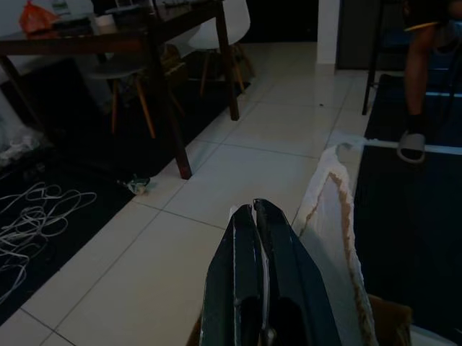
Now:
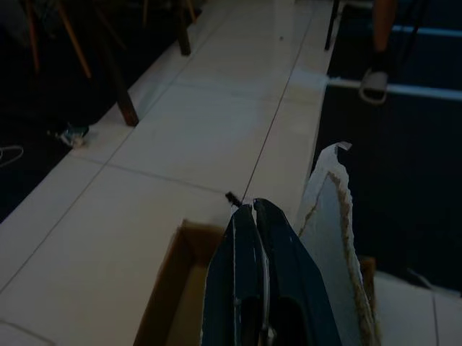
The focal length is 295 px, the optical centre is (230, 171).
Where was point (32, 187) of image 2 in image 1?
[100, 227]
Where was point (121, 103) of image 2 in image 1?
[178, 159]
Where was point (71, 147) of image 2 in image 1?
[134, 194]
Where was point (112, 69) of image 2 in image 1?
[175, 131]
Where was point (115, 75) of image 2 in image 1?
[176, 135]
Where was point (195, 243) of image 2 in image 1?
hidden
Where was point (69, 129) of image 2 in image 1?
[134, 179]
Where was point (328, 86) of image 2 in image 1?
[365, 146]
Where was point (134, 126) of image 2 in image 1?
[187, 179]
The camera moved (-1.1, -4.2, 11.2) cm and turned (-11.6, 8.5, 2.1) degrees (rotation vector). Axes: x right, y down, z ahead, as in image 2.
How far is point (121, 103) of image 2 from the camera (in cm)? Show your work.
Match in image 1: (178, 159)
Lens distortion: small
Without the rotation = (178, 159) rotated by (11.6, -8.5, -2.1) degrees = (127, 99)
Shift in x = 127 - 121 = 6 px, too small to triangulate
Estimated depth: about 110.0 cm
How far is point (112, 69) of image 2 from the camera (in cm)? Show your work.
Match in image 1: (175, 131)
Lens distortion: small
Without the rotation = (175, 131) rotated by (11.6, -8.5, -2.1) degrees = (121, 68)
Shift in x = 121 - 112 = 9 px, too small to triangulate
Estimated depth: about 100.3 cm
